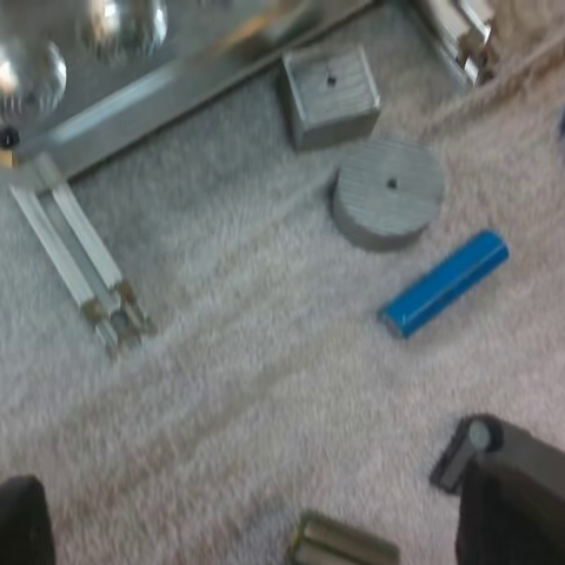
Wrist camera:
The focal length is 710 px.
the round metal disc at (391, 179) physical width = 48 mm
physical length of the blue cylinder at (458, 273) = 68 mm
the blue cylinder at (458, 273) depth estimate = 338 mm
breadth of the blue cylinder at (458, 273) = 18 mm
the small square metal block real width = 44 mm
